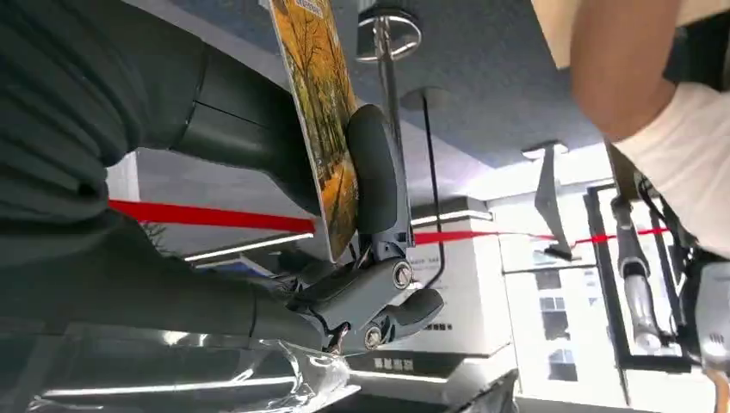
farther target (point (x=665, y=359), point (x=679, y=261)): Point (x=665, y=359)
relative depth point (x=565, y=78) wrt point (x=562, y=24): 5.7 ft
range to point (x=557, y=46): 1.4 ft
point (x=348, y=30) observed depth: 4.3 ft
